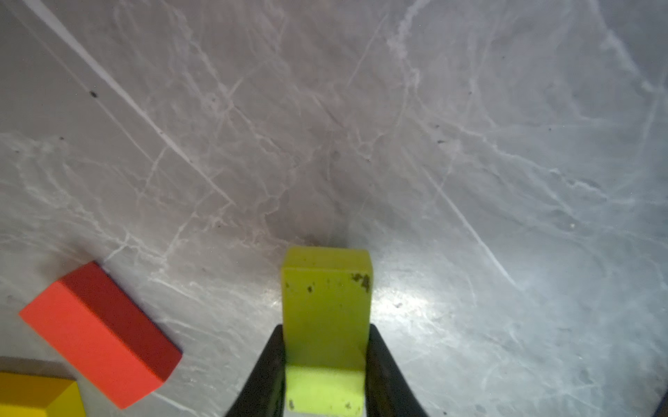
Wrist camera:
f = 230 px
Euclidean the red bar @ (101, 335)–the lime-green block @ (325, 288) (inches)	4.0
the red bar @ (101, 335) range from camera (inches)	3.9
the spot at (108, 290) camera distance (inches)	4.2
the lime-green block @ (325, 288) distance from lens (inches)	3.0
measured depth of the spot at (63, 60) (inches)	3.4
